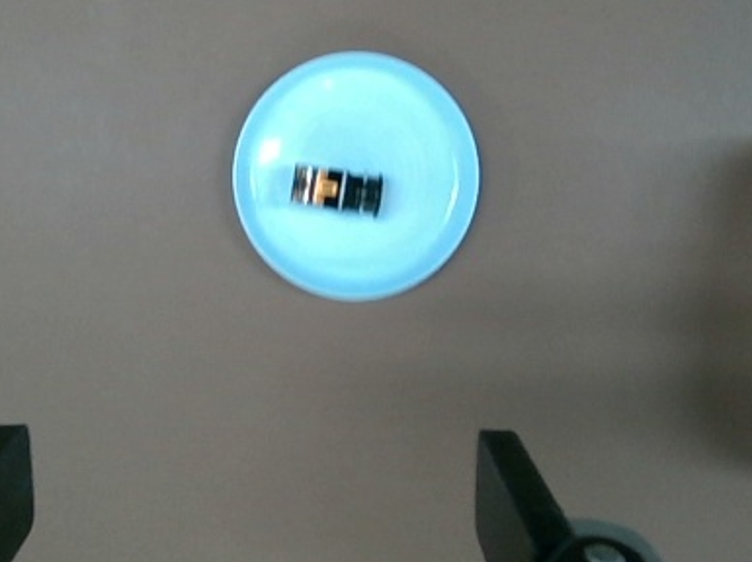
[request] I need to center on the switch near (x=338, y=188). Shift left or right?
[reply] Right.
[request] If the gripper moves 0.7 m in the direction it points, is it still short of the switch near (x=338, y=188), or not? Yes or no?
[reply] No.
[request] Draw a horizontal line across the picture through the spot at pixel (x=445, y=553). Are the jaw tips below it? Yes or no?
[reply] No.
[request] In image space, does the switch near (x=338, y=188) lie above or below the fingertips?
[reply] Above.
